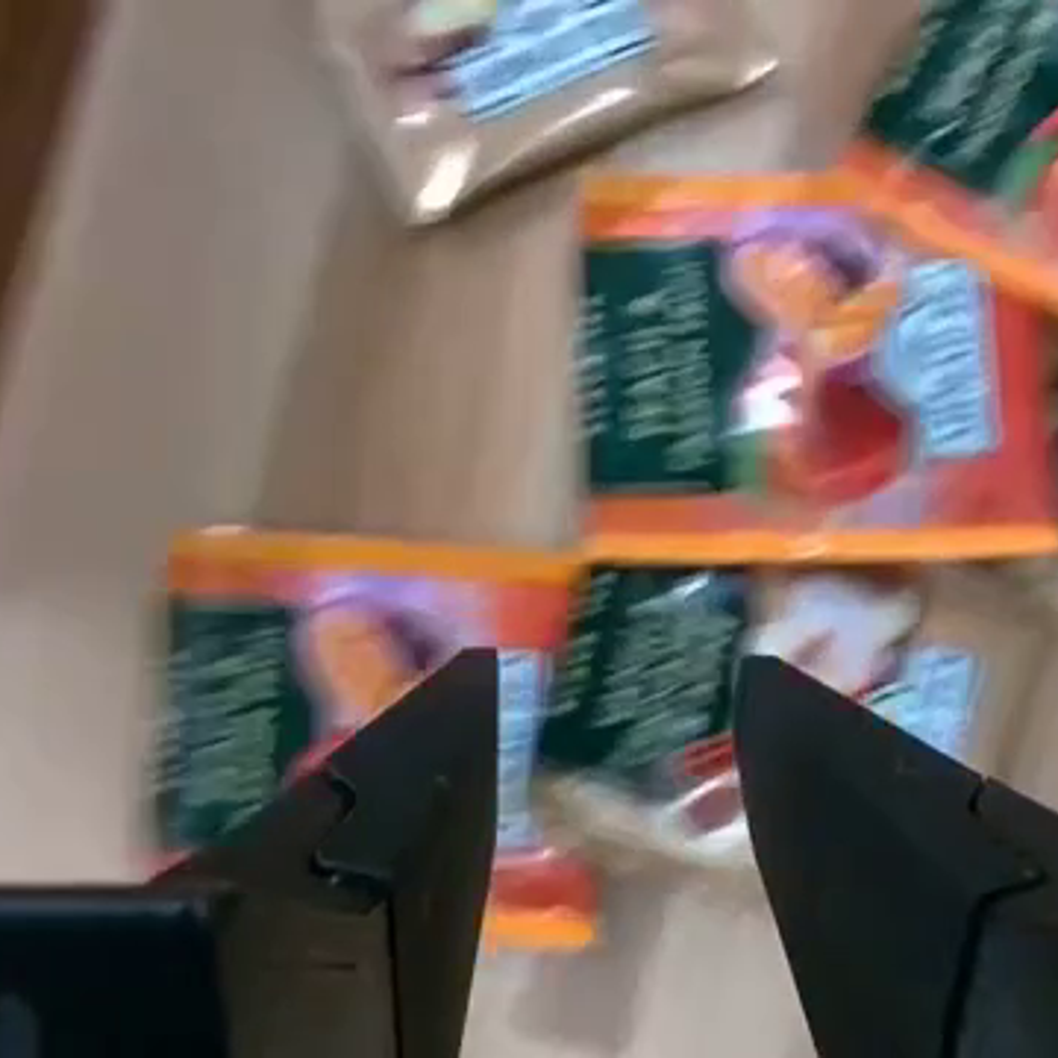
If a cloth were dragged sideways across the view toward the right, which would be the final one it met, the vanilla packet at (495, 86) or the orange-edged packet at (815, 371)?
The orange-edged packet
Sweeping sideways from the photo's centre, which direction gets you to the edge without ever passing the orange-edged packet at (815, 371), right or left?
Left
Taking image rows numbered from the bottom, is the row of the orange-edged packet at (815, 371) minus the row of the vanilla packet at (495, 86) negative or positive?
Negative
